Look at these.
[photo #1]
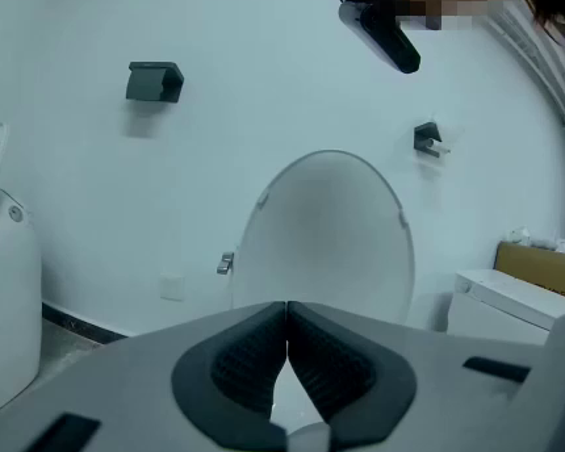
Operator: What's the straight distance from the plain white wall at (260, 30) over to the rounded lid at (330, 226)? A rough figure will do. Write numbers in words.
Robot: Thirty-four inches.
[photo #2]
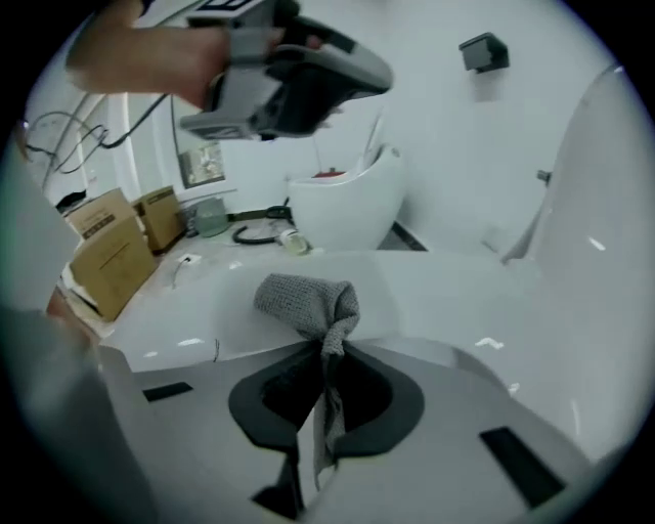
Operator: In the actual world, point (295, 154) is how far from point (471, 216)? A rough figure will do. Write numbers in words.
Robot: Fifty-seven inches.
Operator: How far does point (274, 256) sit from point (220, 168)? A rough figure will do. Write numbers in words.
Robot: Fifty-four inches.
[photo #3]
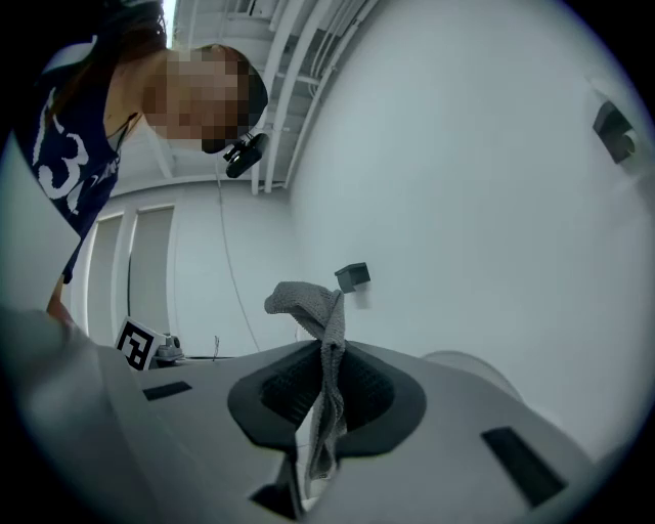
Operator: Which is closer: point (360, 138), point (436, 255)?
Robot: Point (436, 255).
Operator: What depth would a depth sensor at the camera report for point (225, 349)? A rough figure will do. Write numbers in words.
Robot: Fifty-four inches.
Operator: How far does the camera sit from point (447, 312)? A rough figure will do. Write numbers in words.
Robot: Nineteen inches.
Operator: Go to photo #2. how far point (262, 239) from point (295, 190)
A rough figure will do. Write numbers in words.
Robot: Twenty inches.
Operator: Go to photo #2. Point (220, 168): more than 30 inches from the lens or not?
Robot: Yes.
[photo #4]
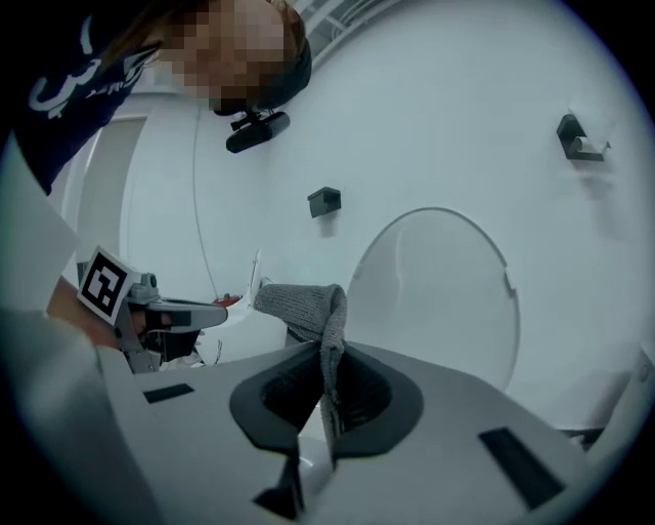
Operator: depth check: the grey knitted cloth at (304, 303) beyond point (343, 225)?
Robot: No.
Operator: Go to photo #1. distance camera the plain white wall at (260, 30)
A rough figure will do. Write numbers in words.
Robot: Twenty-four inches.
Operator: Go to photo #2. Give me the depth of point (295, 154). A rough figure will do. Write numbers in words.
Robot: Fifty inches.
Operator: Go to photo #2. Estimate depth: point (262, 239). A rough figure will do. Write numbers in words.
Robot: Forty-three inches.
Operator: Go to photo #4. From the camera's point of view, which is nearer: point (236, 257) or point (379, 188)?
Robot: Point (379, 188).
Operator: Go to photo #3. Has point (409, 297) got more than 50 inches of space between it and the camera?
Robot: No.
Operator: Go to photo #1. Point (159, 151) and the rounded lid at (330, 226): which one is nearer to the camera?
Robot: The rounded lid at (330, 226).
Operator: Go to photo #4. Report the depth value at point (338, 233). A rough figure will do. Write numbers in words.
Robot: Thirty-five inches.
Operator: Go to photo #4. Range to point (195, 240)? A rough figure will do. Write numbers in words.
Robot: Fifty-one inches.
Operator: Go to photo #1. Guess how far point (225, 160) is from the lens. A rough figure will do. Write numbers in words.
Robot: Twenty-six inches.
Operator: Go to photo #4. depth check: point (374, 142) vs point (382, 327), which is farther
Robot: Point (374, 142).
